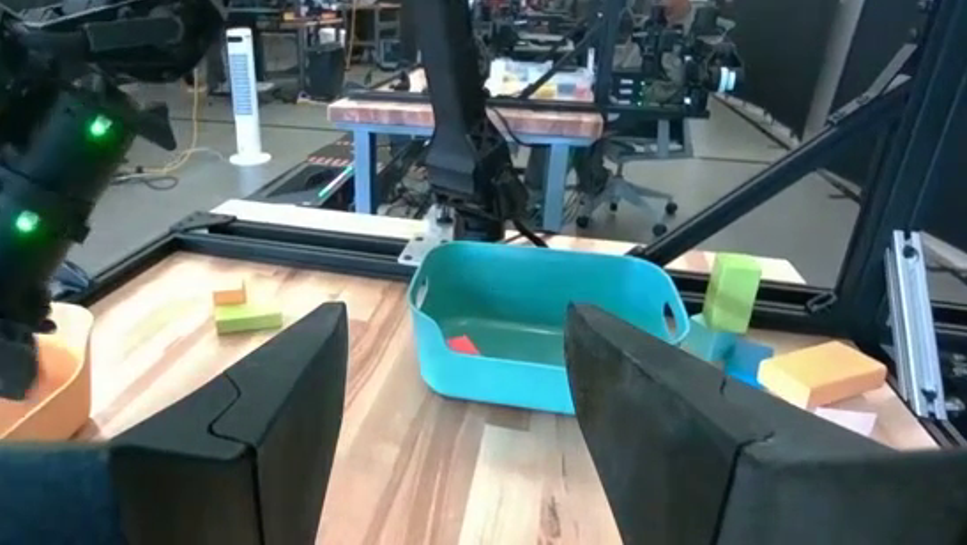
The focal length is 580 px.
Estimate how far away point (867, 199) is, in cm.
49.6
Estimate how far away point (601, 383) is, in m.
0.09
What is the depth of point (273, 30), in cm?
478.9
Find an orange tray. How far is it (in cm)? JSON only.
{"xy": [46, 418], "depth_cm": 36.9}
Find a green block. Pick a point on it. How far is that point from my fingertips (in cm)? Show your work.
Where the fingertips would meet: pixel (463, 331), depth ≈ 11.0 cm
Green block: pixel (734, 278), depth ≈ 47.6 cm
Ahead = object depth - fingertip depth = 47.6 - 11.0 = 36.6 cm
Right of the fingertips ≈ 26.1 cm
Down from the fingertips ≈ 2.1 cm
Distance = √(ahead² + right² + down²) = √(36.6² + 26.1² + 2.1²) = 45.0 cm
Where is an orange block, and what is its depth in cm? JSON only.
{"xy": [824, 374], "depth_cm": 30.7}
